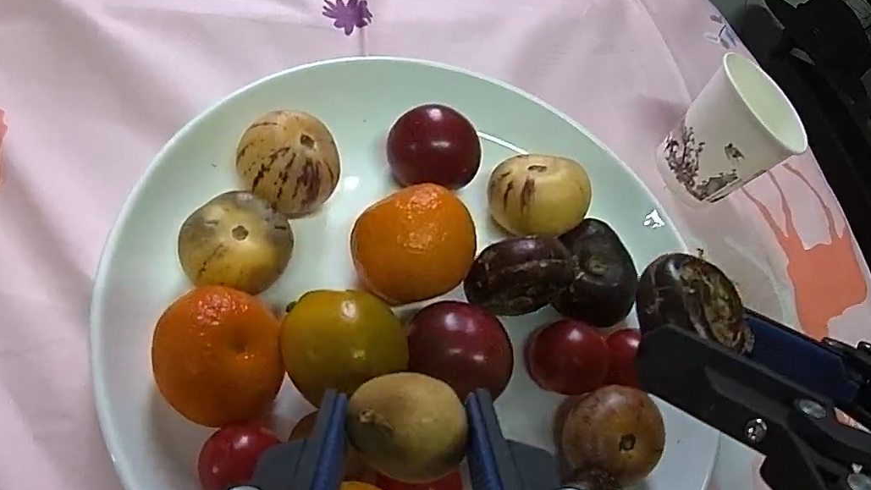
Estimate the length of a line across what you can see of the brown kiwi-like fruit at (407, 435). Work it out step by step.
True size ≈ 2.6 cm
Endpoints: (407, 372), (407, 483)
Size in pixels = 483 - 372 = 111 px
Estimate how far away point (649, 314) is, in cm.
12.6
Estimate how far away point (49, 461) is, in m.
0.15
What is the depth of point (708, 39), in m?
0.40
